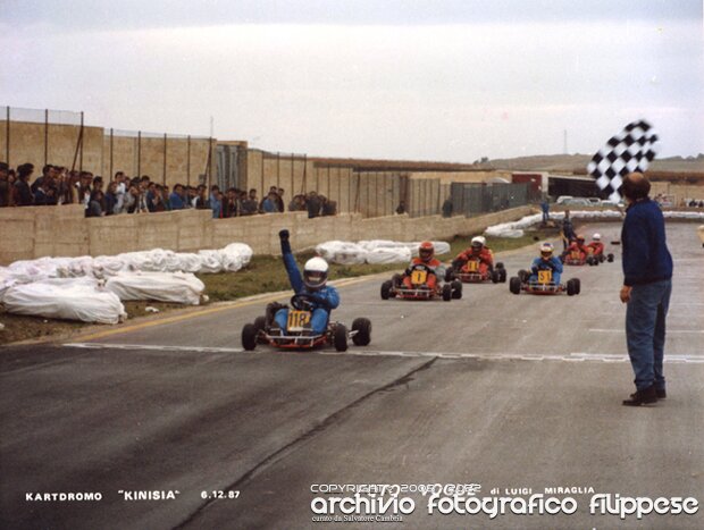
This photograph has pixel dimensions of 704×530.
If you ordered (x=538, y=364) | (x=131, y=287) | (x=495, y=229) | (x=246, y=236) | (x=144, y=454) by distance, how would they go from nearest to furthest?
(x=144, y=454)
(x=538, y=364)
(x=131, y=287)
(x=246, y=236)
(x=495, y=229)

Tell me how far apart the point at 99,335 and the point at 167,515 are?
8138mm

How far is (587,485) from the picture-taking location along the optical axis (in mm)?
6867

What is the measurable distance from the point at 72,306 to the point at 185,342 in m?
2.15

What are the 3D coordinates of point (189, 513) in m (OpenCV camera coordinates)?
(-0.79, 1.21, 6.23)

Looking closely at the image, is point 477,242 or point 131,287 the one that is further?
point 477,242

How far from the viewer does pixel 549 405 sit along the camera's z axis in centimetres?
948

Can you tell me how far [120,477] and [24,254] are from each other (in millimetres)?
14609

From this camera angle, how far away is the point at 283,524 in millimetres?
6055

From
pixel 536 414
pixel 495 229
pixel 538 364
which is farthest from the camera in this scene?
pixel 495 229

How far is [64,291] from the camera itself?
15422 millimetres

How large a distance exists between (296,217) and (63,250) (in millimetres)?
12466

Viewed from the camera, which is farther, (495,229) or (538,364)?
(495,229)

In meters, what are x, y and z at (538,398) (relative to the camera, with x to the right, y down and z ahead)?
(1.44, 1.03, 9.82)

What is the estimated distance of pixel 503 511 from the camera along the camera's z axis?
6.24m

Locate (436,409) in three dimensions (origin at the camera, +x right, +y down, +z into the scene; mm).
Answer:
(614, 1047, 9281)

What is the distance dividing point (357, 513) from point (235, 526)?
0.59 m

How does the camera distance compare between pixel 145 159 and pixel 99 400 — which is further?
pixel 145 159

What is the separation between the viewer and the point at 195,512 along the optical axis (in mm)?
6254

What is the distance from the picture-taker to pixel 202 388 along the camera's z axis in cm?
1014

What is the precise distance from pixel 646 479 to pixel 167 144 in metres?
26.2

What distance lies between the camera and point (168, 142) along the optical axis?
31938 mm

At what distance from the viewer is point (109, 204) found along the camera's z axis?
2372cm
